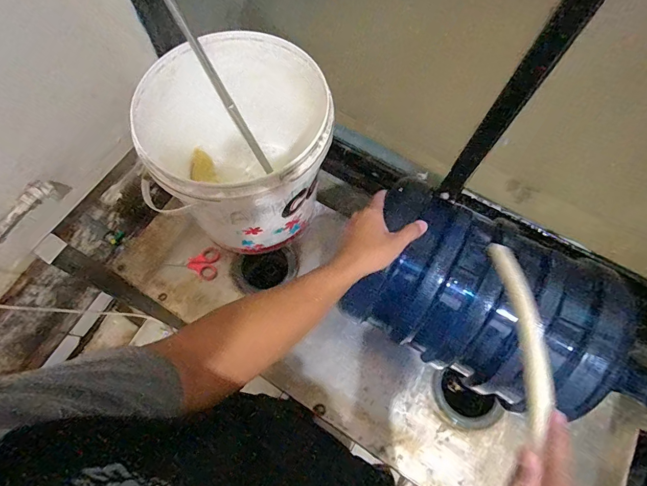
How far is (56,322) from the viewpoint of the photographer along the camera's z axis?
1.166 metres

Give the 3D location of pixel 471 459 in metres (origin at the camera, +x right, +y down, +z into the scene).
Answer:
(0.251, 0.365, 0.684)

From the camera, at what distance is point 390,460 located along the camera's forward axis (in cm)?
68.0

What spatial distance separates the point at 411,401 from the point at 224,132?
64.6cm

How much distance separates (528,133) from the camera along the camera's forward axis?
3.406 ft

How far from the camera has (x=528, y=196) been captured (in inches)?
41.98

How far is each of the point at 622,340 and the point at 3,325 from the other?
4.409 feet

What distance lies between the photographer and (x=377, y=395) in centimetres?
71.3

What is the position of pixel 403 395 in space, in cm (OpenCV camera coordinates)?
(14.3, 27.3, 71.0)

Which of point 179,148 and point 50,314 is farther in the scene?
point 50,314

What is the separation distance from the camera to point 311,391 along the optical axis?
2.315 ft

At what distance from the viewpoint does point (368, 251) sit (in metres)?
0.501

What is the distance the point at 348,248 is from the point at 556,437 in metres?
0.279

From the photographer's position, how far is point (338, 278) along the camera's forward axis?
1.590 feet

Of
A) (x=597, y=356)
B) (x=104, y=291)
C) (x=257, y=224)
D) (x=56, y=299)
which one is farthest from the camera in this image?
(x=104, y=291)

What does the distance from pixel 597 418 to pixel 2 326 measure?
139.2 cm

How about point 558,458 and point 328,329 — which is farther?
point 328,329

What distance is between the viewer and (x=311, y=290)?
0.469 m

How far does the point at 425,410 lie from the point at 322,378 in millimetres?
190

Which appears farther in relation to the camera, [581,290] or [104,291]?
[104,291]

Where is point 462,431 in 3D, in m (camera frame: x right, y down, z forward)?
(0.242, 0.327, 0.701)

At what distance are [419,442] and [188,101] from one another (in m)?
0.743

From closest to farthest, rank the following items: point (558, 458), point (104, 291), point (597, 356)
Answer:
point (558, 458), point (597, 356), point (104, 291)
